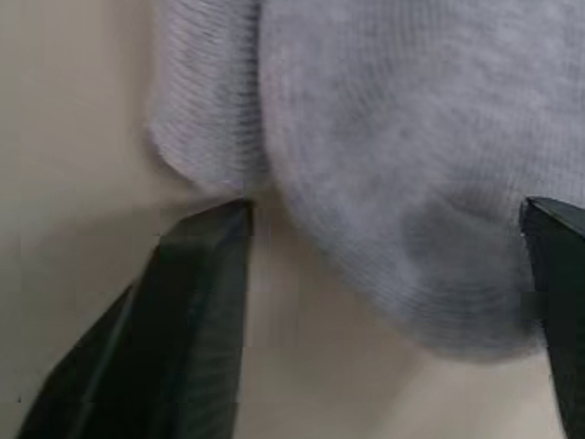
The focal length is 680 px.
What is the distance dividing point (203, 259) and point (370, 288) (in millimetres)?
26

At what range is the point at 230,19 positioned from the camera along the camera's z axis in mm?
86

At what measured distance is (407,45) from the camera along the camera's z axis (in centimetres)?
9.4

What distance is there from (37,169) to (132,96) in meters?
0.017

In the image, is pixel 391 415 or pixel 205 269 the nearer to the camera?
pixel 205 269

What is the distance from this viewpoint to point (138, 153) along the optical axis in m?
0.103

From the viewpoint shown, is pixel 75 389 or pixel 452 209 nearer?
pixel 75 389

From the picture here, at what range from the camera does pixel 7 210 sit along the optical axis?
0.096 meters

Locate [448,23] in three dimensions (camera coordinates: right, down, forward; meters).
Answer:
(0.023, -0.029, 0.096)

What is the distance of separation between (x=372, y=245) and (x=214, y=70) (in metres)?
0.031

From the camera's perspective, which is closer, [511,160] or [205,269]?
[205,269]

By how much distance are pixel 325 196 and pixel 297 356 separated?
2.7cm

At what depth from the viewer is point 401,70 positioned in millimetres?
94

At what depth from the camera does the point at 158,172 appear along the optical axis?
10.4cm

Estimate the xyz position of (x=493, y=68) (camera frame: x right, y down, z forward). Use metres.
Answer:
(0.031, -0.023, 0.099)

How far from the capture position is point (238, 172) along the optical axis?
91 mm

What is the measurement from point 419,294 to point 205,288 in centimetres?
3.3

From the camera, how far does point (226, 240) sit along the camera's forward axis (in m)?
0.076

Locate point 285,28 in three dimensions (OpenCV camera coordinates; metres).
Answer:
(-0.001, -0.024, 0.085)

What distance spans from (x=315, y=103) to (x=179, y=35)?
0.063 feet

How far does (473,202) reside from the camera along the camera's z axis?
0.329 ft
